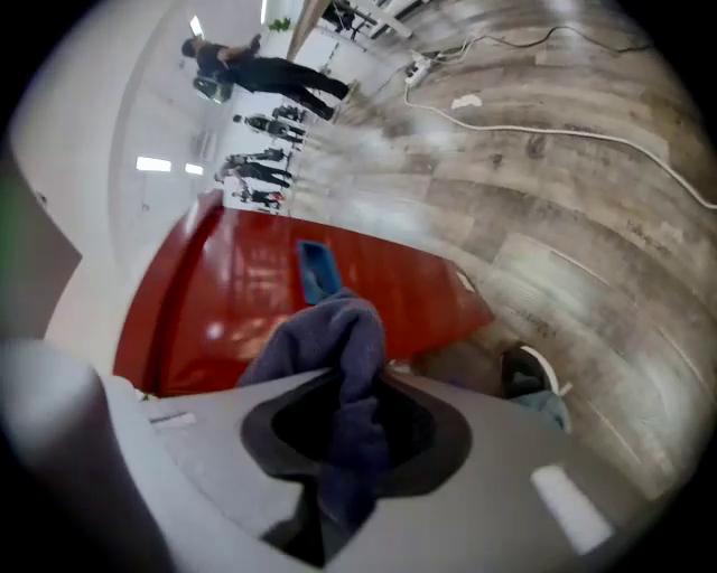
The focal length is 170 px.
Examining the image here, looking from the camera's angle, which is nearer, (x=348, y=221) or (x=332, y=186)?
(x=348, y=221)

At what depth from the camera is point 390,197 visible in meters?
0.691

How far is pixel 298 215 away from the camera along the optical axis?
237.3 centimetres

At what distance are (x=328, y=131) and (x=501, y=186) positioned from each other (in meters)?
2.146

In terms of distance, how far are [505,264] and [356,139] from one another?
1.250 metres

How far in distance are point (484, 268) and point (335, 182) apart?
1265 mm

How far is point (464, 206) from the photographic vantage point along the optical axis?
422 millimetres

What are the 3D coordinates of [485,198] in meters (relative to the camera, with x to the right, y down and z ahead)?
(0.340, -0.235, 0.366)

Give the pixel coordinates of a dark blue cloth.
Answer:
(340,364)

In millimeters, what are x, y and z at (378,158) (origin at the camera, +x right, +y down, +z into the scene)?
(99, -679, 777)

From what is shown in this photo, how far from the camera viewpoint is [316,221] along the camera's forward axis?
1.549m

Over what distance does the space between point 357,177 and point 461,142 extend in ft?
2.183

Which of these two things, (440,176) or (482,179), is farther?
(440,176)

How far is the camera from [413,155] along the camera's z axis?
57.5 cm

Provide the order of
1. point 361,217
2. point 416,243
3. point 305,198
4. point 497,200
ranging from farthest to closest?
1. point 305,198
2. point 361,217
3. point 416,243
4. point 497,200

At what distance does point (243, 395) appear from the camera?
0.068 meters

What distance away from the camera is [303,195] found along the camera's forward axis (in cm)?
226.0

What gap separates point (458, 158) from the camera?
1.373ft
